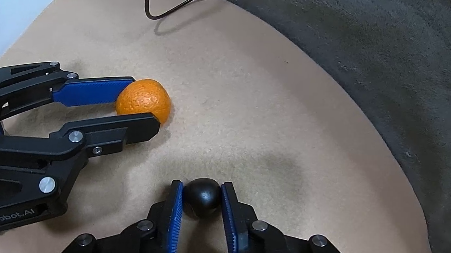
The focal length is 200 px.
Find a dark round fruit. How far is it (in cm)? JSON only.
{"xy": [202, 193], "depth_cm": 11.0}
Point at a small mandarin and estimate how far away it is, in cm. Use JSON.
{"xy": [144, 95], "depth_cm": 11.4}
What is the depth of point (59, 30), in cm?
17.7
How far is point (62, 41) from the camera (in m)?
0.171
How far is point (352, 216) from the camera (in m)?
0.114
